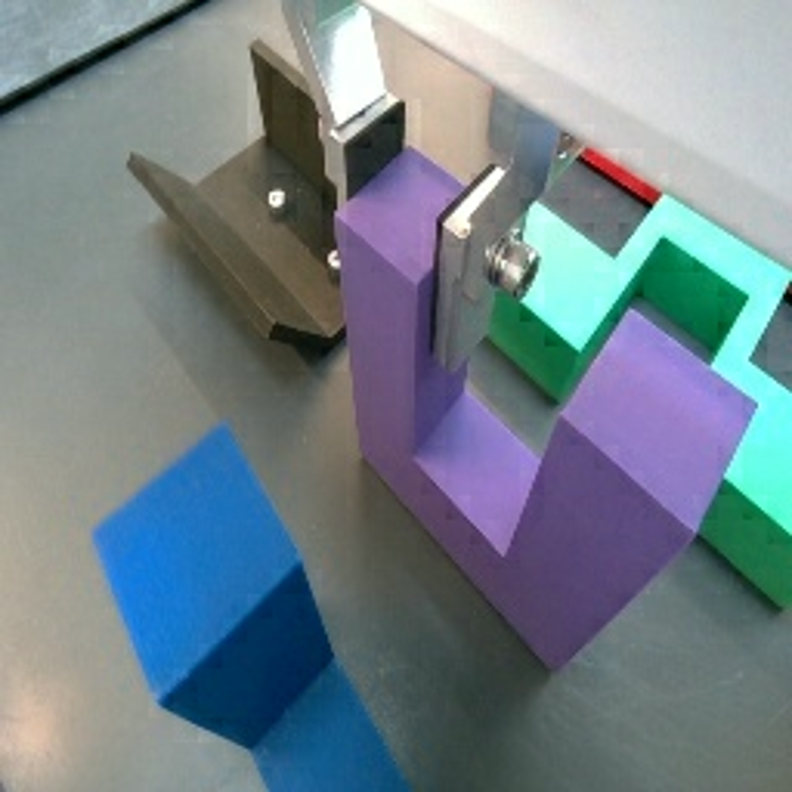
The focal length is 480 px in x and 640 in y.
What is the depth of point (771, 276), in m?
0.212
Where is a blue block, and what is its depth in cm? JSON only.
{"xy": [211, 586], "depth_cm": 9.0}
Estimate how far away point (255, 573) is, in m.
0.091
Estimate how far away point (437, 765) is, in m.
0.165
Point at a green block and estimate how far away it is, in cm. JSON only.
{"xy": [710, 286], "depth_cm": 21.9}
